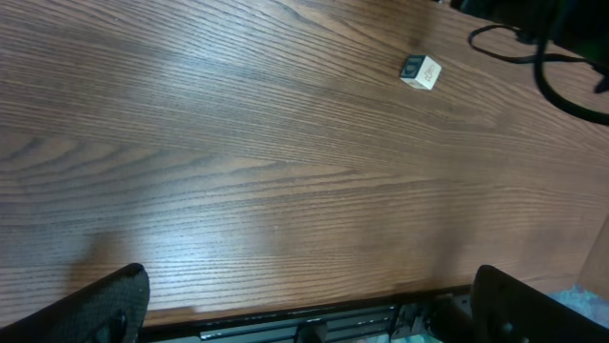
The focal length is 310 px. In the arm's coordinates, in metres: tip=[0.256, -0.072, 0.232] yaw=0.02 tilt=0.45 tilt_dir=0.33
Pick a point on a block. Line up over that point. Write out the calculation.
Block: pixel (420, 74)
Spot straight below the gripper: (200, 134)
Error right in the image ~ 0.244 m
Error up in the image ~ 0.058 m
Image right, in the arm's axes = (cos(yaw), sin(yaw)) = (cos(0.02), sin(0.02)) = (1.000, 0.020)
Image up, in the arm's axes = (-sin(yaw), cos(yaw)) = (-0.020, 1.000)
Move = error right * image right + error up * image up = 0.244 * (1.000, 0.020) + 0.058 * (-0.020, 1.000) = (0.243, 0.063) m
Target = tip + move = (0.256, -0.072) + (0.243, 0.063) = (0.499, -0.009) m
Length of the move = sqrt(0.243**2 + 0.063**2) = 0.251 m
Lined up already (within 0.02 m)? 0.251 >= 0.02, so no
